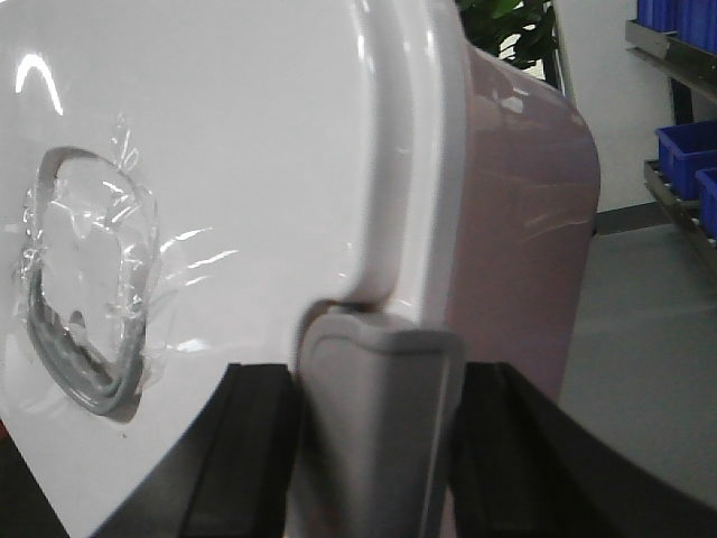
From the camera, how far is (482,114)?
134 millimetres

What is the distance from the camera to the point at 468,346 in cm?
15.6

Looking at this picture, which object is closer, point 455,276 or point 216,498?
point 216,498

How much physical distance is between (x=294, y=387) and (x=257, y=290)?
0.169 ft

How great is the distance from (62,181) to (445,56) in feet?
0.59

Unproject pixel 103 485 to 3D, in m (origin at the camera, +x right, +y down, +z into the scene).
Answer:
(-0.110, 0.101, 0.240)

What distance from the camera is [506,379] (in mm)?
103

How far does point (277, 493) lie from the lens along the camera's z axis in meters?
0.08

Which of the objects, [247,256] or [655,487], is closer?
[655,487]

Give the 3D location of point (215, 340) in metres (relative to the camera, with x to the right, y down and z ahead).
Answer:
(-0.043, 0.027, 0.167)

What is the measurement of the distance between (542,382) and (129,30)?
0.20 meters

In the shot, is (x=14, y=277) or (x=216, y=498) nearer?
(x=216, y=498)

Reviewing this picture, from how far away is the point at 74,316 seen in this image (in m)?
0.23

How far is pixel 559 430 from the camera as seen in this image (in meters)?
0.09

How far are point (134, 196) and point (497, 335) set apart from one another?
0.423 ft

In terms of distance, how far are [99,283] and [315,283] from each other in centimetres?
11.8

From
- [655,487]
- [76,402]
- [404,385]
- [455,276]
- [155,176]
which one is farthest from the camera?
[76,402]

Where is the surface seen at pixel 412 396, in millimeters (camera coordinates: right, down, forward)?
(9, 25, 95)

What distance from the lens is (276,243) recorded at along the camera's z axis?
145mm

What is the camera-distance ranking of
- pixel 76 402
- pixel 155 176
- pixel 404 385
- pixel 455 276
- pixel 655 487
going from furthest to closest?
pixel 76 402 > pixel 155 176 > pixel 455 276 > pixel 404 385 > pixel 655 487

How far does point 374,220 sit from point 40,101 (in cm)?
18.6

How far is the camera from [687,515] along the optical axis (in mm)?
64

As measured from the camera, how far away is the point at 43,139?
9.36 inches
